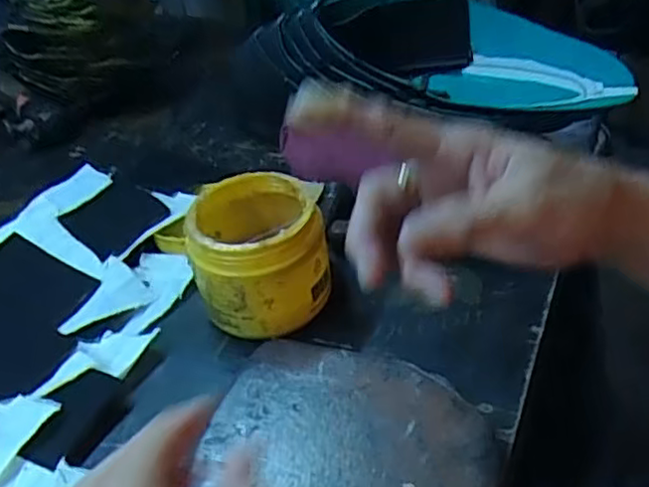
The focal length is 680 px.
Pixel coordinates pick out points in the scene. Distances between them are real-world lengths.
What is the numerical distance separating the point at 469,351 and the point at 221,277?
17.2cm

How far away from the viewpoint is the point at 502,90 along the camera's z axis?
0.649 meters

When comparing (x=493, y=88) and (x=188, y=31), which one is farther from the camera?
(x=188, y=31)

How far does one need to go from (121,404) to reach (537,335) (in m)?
0.280

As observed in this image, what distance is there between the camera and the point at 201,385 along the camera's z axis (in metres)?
0.461

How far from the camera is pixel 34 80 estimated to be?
825mm

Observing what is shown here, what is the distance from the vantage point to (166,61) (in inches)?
31.26

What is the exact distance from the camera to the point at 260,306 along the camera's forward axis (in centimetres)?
45.1

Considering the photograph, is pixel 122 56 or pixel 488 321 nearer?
pixel 488 321

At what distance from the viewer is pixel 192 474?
1.249ft

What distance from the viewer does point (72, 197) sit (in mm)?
650

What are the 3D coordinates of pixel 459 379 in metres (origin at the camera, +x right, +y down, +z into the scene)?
(0.087, 0.087, 0.435)

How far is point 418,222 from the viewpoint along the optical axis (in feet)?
0.953

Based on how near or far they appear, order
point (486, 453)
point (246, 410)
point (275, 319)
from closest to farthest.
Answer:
point (486, 453)
point (246, 410)
point (275, 319)

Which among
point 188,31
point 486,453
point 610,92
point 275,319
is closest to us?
point 486,453

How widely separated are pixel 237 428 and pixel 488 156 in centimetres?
21.9

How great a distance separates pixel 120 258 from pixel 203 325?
3.75 inches

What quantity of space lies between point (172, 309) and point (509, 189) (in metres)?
0.302

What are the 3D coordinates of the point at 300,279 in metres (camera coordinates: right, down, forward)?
(-0.016, 0.024, 0.453)

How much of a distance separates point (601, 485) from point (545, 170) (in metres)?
0.718

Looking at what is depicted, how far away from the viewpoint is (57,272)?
0.548 metres

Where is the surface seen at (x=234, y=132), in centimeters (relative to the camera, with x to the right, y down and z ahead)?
(-9.4, -11.6, 71.1)

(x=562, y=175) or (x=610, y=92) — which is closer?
(x=562, y=175)
